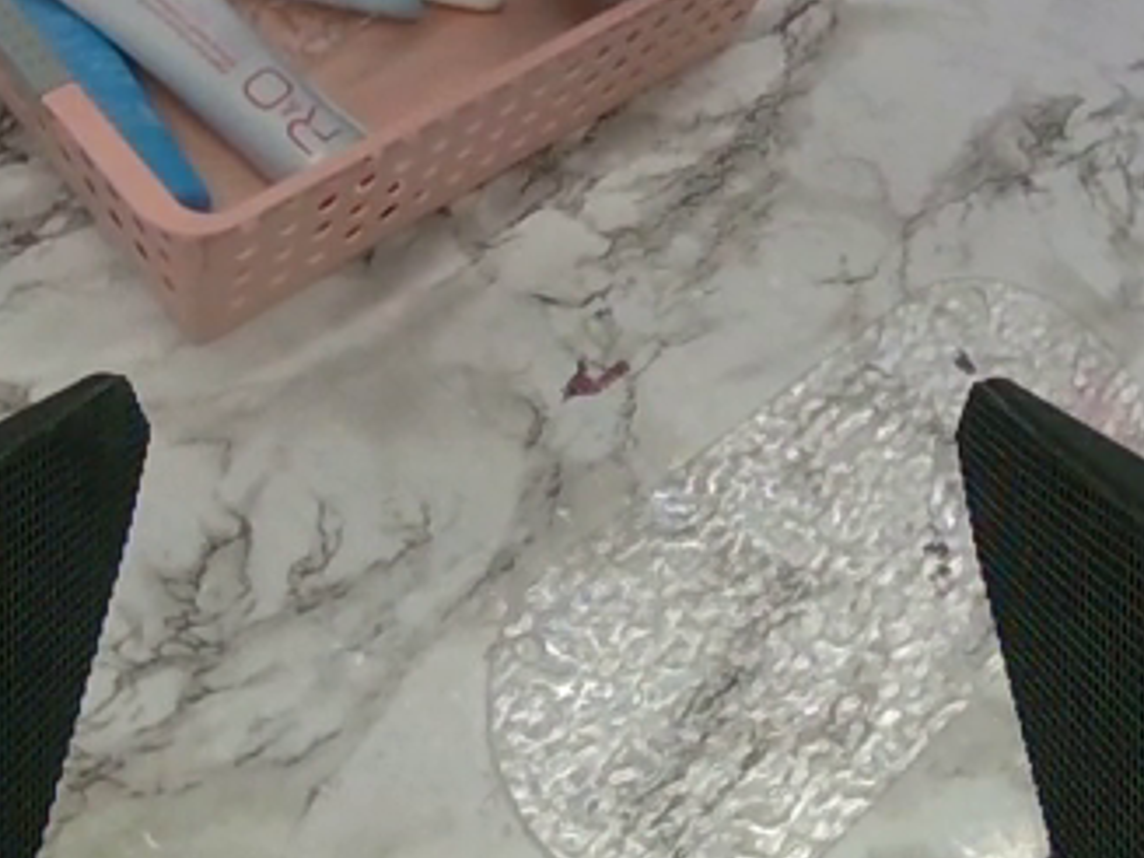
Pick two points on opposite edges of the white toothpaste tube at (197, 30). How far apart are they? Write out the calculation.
True size: about 3.5 cm
Endpoints: (155, 73), (227, 1)
Size in pixels = sqrt((227 - 155)^2 + (73 - 1)^2) = 102 px
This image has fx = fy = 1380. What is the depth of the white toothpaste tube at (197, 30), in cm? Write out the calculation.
Distance = focal length * true size / size in pixels = 1380 * 3.5 / 102 = 47.4 cm
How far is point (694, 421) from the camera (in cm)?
47.9
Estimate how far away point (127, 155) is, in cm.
38.1
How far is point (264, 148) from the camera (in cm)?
46.1
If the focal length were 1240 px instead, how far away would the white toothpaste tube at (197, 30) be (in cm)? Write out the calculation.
Distance = focal length * true size / size in pixels = 1240 * 3.5 / 102 = 42.5 cm
